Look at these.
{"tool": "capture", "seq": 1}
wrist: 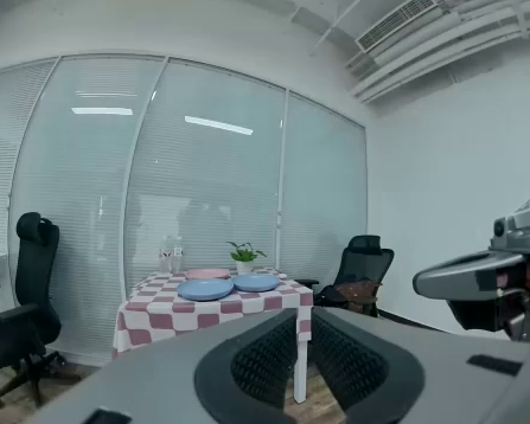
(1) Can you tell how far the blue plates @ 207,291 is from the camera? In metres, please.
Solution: 0.72 meters
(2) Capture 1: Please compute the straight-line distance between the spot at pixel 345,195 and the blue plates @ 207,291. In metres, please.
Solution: 1.54 meters
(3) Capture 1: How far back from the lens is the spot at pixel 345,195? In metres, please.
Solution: 1.70 meters
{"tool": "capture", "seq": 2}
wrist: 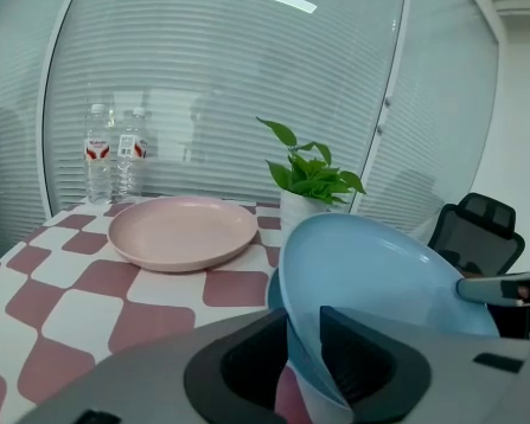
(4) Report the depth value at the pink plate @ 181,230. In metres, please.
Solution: 0.33 meters
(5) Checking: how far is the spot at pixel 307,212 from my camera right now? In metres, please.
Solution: 0.32 meters
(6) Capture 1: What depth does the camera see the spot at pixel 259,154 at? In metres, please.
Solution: 1.40 meters
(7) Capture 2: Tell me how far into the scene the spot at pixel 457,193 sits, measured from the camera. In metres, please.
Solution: 0.76 meters
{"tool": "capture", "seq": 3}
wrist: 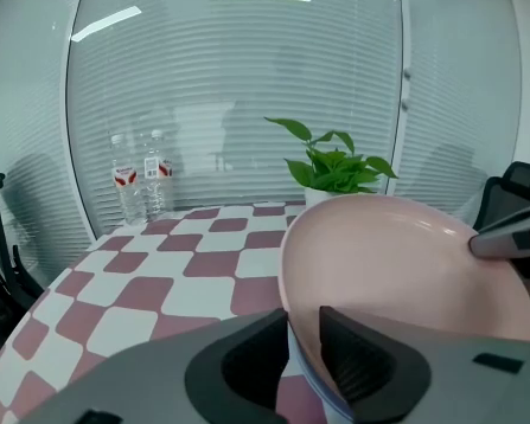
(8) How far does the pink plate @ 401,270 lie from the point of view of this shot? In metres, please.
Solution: 0.14 meters
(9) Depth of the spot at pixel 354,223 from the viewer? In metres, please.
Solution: 0.18 meters
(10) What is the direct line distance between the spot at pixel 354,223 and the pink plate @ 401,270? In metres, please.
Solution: 0.07 meters
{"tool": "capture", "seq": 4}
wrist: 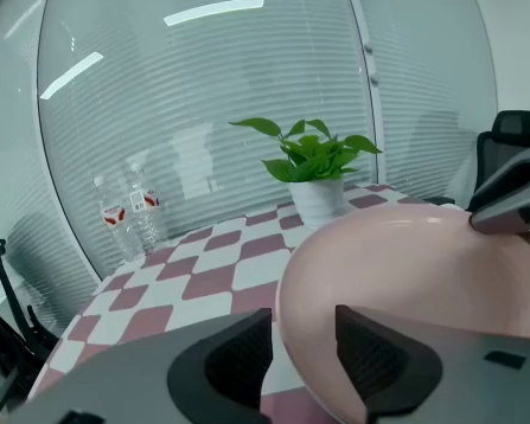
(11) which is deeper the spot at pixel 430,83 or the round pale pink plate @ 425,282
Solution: The spot at pixel 430,83
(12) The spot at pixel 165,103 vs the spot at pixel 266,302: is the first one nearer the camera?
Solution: No
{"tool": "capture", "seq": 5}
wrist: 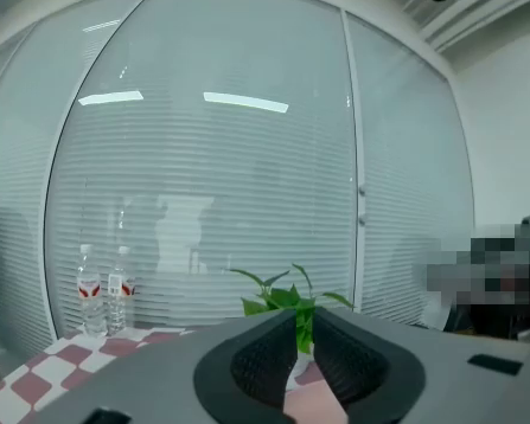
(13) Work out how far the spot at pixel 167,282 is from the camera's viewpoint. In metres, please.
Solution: 0.47 meters
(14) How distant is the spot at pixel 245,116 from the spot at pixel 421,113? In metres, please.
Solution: 0.97 meters
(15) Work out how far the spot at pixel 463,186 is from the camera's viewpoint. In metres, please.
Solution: 0.72 meters
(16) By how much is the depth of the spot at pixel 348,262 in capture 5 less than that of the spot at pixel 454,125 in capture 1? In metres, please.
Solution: 0.53 meters
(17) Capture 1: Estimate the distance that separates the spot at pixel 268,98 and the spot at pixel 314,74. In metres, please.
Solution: 0.78 meters
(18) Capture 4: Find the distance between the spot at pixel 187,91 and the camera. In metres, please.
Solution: 0.43 meters
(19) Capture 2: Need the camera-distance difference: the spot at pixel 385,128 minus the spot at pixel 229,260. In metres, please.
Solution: 0.24 meters
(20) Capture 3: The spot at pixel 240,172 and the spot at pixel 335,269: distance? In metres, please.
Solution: 0.43 meters
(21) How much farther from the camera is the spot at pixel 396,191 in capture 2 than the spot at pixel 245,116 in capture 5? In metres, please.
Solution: 0.11 meters
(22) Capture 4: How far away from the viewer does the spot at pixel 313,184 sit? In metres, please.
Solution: 0.27 meters
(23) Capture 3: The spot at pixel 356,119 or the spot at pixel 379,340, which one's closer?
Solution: The spot at pixel 379,340
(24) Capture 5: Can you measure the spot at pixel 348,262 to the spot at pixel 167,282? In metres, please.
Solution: 0.58 meters
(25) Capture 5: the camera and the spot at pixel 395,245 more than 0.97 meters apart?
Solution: No
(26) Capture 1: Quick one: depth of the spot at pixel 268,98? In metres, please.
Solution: 1.46 meters
